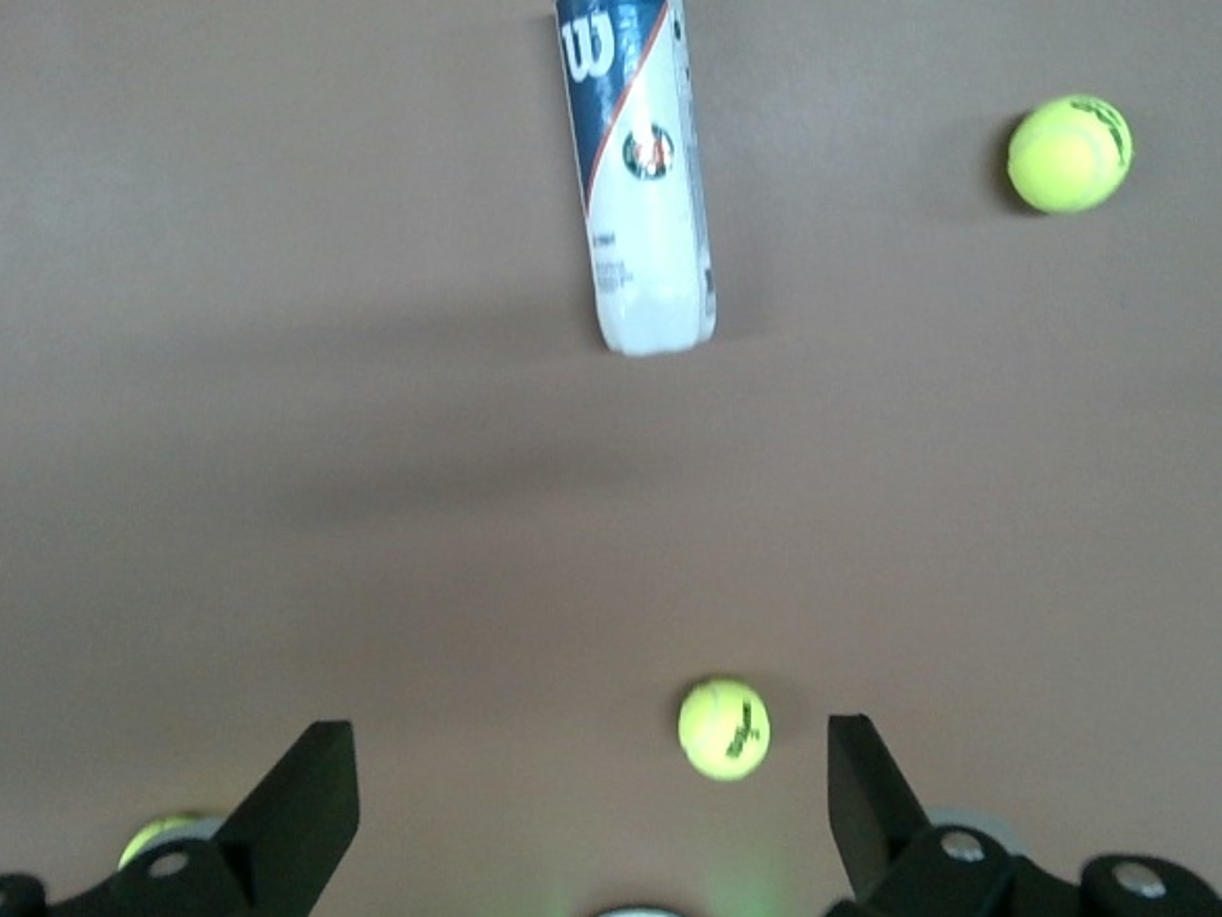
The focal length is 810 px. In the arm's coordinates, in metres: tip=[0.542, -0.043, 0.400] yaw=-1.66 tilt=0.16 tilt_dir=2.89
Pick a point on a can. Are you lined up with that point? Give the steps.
Can: pixel (621, 13)
Spot straight below the gripper: (639, 362)
Gap right in the image ≈ -0.005 m
Gap up in the image ≈ 0.203 m
Image right, in the arm's axes = (cos(yaw), sin(yaw)) = (cos(-1.66), sin(-1.66)) = (-0.089, -0.996)
Image up, in the arm's axes = (-sin(yaw), cos(yaw)) = (0.996, -0.089)
Move = gap right · image right + gap up · image up = -0.005 · (-0.089, -0.996) + 0.203 · (0.996, -0.089) = (0.203, -0.013) m
New position = tip + move = (0.542, -0.043) + (0.203, -0.013) = (0.745, -0.056) m
Distance to move = √(0.203² + (-0.013)²) = 0.203 m
Lined up (within 0.02 m)? 0.203 ≥ 0.02, so no
